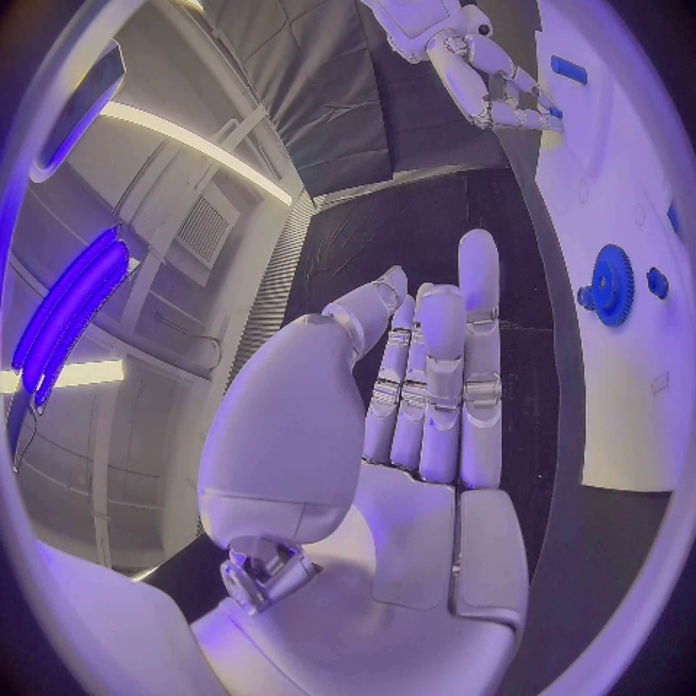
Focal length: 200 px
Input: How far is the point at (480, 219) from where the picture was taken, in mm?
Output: 746 mm.
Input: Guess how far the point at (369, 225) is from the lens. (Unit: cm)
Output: 107.7 cm.
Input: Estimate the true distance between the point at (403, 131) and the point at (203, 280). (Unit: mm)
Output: 1829 mm.
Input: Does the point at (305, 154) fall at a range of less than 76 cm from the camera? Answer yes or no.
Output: No.
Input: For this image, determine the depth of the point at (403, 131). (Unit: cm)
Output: 83.1 cm.
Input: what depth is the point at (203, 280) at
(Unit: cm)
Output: 147.1 cm.
